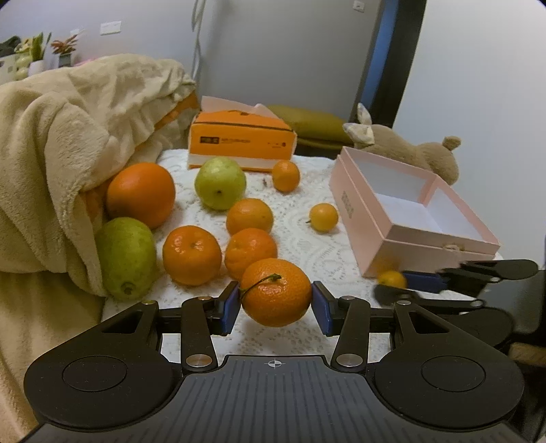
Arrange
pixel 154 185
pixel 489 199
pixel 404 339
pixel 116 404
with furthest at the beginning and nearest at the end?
pixel 489 199
pixel 154 185
pixel 404 339
pixel 116 404

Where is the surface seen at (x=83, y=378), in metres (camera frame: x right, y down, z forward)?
(-0.049, 0.039, 0.042)

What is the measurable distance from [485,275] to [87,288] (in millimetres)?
301

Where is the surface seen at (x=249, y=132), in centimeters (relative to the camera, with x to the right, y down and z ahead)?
(-3.5, -13.1, 34.4)

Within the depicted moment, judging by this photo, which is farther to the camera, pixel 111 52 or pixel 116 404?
pixel 111 52

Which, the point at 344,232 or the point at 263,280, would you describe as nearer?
the point at 263,280

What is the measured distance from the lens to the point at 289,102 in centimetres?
175.0

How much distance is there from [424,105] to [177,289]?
3.227 feet

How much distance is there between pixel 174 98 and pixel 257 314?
0.568 meters

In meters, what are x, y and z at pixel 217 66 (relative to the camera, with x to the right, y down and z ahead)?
(-0.388, -1.086, 1.480)

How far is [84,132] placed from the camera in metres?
0.125

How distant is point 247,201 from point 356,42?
1.977 m

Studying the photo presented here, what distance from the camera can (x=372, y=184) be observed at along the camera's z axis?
40.2 centimetres

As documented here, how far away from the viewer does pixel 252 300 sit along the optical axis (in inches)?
4.92

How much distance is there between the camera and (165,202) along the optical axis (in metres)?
0.237

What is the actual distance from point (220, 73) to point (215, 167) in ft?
5.320

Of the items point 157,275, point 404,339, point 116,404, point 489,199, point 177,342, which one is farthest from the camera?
point 489,199

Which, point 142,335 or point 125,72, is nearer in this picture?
point 142,335

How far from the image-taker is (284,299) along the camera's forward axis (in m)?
0.123

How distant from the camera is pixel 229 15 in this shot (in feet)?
4.116

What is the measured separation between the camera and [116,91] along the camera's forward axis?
25.2 cm

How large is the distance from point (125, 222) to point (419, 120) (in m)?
0.987

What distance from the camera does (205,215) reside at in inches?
10.97
